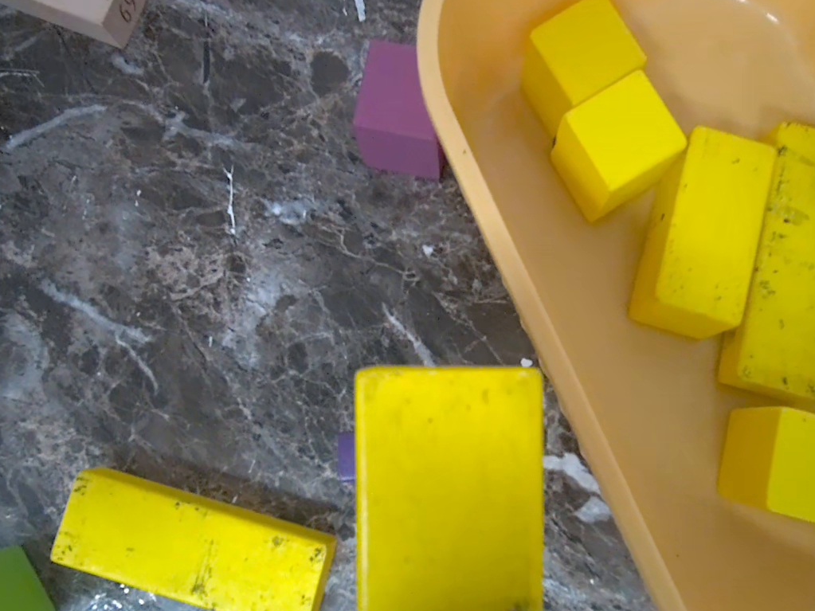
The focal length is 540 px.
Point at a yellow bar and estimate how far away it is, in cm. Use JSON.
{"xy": [449, 428], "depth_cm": 8.2}
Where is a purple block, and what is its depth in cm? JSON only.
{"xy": [397, 142], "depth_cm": 18.6}
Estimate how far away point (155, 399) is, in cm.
20.0
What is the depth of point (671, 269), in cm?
17.0
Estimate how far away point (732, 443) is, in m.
0.186
